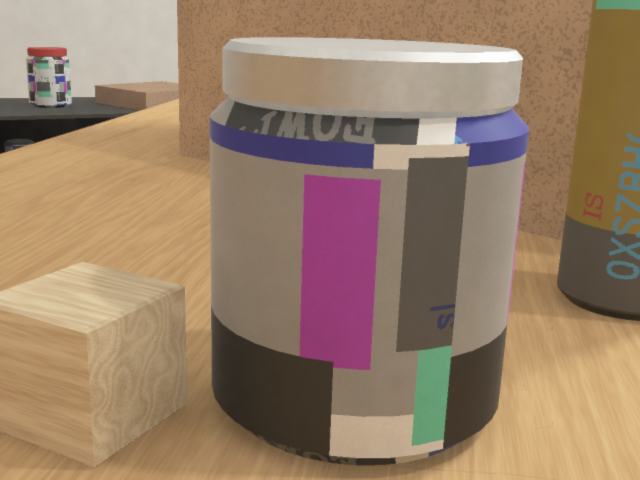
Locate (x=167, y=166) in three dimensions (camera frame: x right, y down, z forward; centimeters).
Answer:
(-11.3, -5.4, 57.1)

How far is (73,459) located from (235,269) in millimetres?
65

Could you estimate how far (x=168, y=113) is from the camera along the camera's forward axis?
2.791ft

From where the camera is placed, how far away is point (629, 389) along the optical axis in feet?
0.82

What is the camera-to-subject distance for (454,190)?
18.0 centimetres

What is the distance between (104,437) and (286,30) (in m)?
0.37

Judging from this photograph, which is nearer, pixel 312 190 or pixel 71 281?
pixel 312 190

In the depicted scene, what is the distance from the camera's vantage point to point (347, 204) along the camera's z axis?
177 millimetres

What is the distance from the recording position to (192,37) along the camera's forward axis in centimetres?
58.0

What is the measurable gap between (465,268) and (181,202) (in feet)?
1.00

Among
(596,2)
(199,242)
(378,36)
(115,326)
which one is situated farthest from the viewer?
(378,36)

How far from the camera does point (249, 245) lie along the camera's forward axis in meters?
0.19

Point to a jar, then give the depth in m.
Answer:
[363, 242], 0.179 m

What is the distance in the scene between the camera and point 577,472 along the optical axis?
0.666 feet

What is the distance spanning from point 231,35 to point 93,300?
0.38 metres

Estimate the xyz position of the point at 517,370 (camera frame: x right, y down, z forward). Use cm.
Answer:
(6.7, 4.4, 26.1)

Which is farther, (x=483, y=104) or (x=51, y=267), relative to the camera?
(x=51, y=267)

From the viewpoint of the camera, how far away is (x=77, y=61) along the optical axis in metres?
3.32
